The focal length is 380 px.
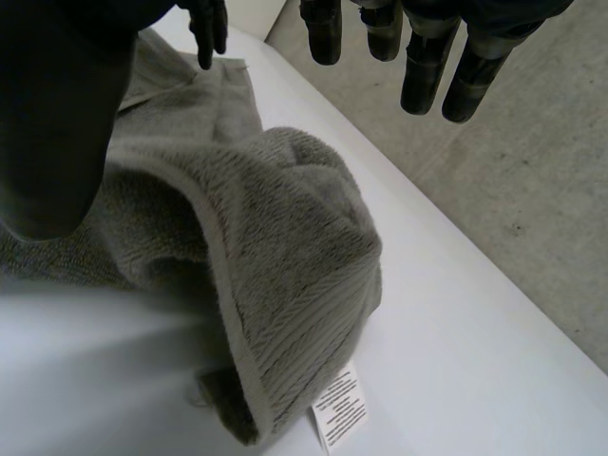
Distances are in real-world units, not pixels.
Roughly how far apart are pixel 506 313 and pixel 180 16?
767 millimetres

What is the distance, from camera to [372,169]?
69.2cm

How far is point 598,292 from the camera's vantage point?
0.610 metres

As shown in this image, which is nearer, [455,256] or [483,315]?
[483,315]

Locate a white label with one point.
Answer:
[339, 415]

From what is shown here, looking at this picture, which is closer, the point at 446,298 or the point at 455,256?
the point at 446,298

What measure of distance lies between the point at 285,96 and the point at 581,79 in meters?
0.503

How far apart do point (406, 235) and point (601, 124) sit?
37.3cm

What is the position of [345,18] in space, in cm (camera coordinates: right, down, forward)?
(10.4, -48.4, 87.1)

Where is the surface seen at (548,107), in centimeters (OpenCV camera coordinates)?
(42.6, -20.2, 63.8)

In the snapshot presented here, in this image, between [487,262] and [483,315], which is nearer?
[483,315]

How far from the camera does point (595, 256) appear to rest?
2.002ft

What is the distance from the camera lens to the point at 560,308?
64.2cm

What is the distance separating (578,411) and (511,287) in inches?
8.96

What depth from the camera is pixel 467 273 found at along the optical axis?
0.598m

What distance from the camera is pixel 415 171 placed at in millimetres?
789

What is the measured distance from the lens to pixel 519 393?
0.435 metres

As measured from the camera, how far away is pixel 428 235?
2.017ft
